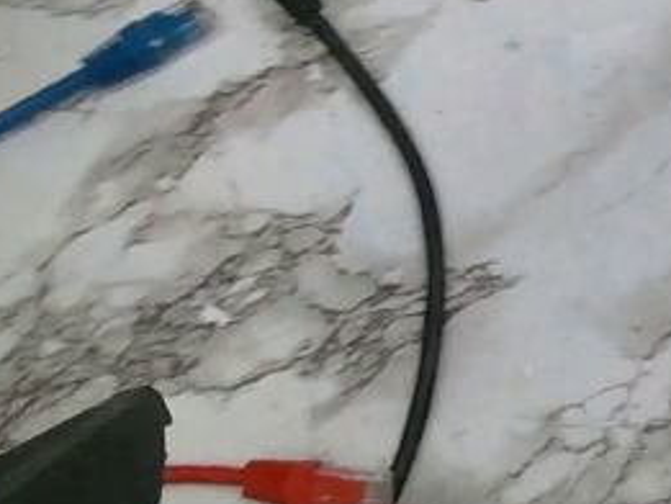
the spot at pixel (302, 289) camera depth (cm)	31.6
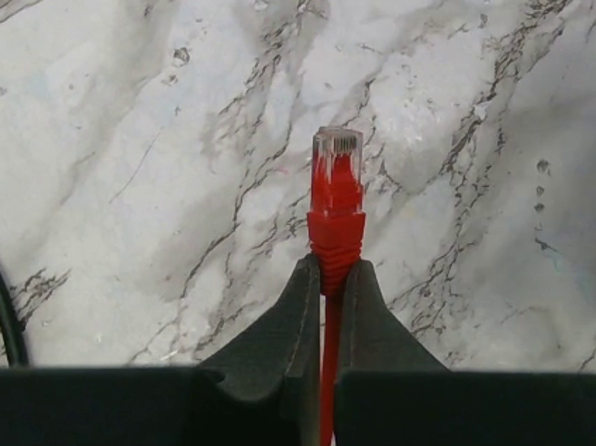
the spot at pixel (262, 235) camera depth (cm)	23.5
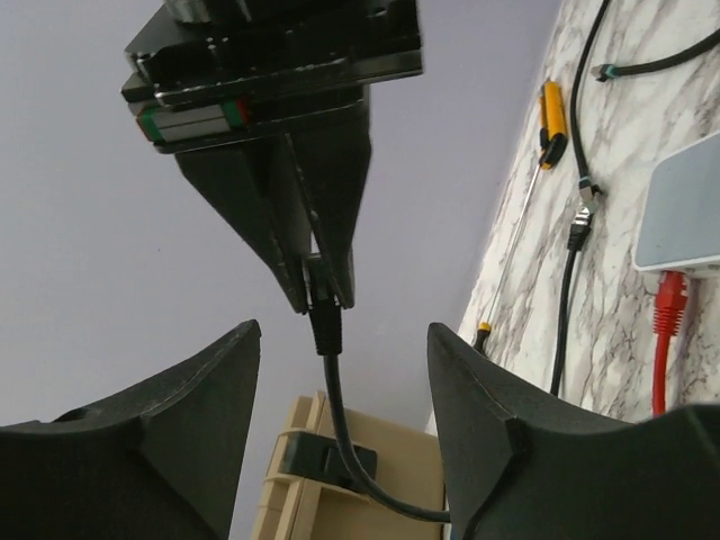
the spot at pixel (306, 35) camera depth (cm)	10.8
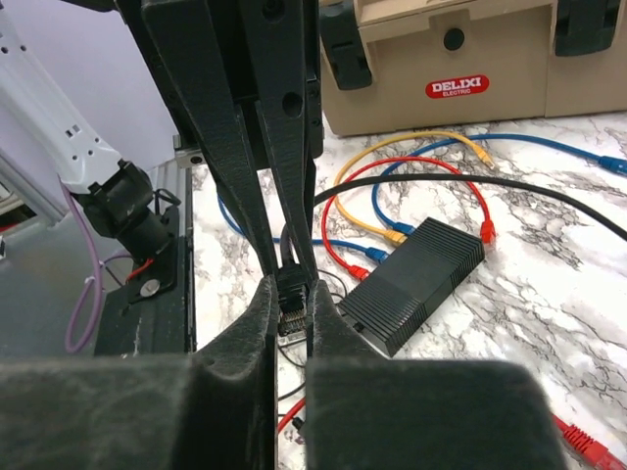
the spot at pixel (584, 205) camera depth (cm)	38.1
